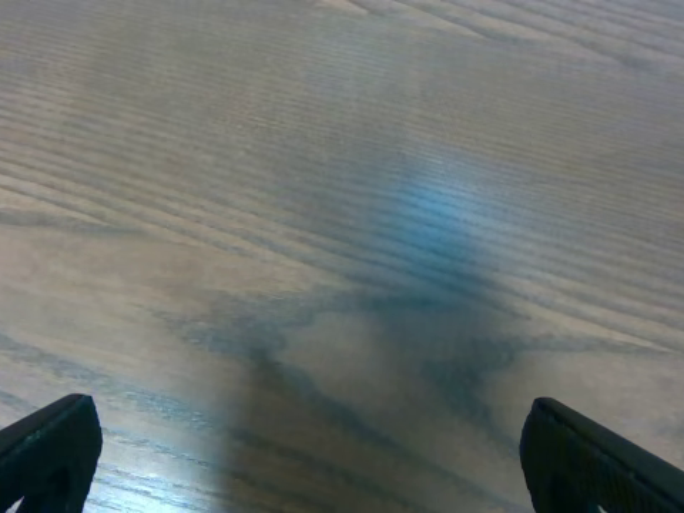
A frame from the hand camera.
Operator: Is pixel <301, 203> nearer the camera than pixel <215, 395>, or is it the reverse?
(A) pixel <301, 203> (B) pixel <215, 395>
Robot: (B) pixel <215, 395>
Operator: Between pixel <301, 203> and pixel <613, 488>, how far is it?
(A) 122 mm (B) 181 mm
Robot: (B) 181 mm
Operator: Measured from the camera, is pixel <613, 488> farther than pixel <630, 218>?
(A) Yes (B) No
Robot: (B) No
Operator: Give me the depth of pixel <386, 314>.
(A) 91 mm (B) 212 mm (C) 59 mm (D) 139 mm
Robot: (B) 212 mm
